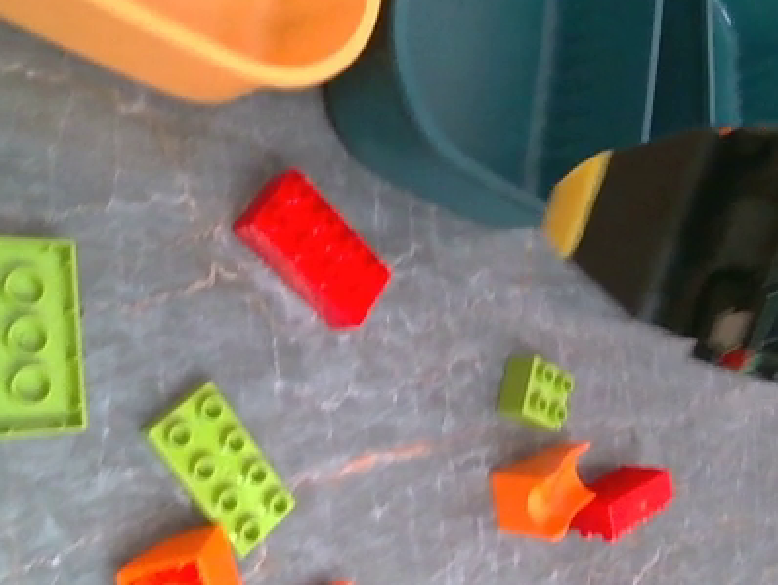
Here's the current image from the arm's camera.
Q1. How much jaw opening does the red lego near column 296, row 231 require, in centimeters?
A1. Roughly 3.4 cm

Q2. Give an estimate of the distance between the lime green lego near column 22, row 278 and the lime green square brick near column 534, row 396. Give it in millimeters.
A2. Roughly 245 mm

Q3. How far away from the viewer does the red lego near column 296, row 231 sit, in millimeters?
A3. Roughly 307 mm

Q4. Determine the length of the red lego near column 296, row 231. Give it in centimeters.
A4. Roughly 6.5 cm

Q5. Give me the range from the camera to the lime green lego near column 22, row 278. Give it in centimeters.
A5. Roughly 25.0 cm

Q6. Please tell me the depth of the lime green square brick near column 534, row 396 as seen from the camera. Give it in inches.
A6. Roughly 15.5 in

